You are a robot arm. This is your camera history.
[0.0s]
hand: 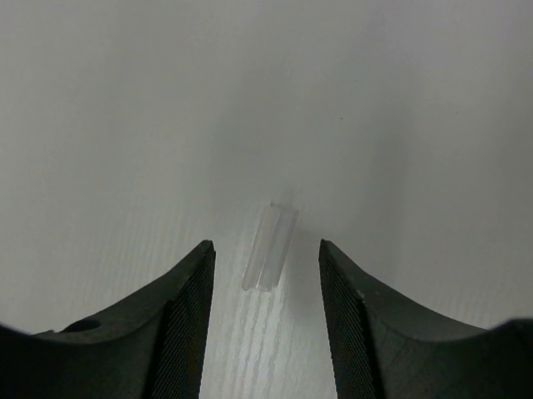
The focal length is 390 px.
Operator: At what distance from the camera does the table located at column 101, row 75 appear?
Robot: 224 mm
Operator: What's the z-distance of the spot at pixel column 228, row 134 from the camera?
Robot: 201 mm
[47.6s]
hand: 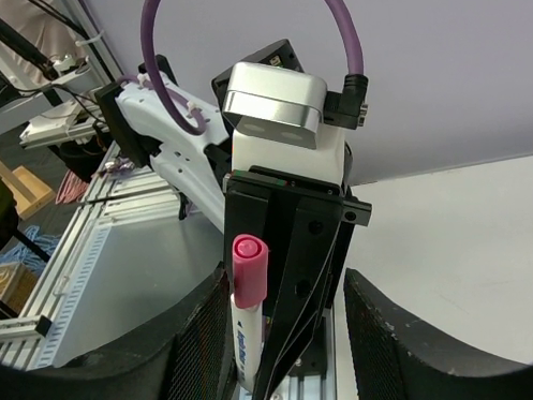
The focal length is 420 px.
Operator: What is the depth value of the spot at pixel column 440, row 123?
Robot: 727 mm
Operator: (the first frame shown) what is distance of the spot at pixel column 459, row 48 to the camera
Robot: 172 mm
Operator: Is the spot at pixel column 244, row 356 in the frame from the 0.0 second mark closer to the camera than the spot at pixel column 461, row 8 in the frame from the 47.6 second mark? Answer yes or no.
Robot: yes
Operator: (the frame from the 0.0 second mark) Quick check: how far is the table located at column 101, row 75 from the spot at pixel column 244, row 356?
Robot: 173 mm
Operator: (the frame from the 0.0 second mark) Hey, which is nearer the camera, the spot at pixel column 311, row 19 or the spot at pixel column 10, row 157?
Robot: the spot at pixel column 311, row 19
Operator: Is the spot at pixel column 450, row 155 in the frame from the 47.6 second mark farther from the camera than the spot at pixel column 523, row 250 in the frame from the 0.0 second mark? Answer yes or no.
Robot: yes
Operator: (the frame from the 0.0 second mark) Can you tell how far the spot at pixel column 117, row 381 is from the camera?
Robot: 57 mm
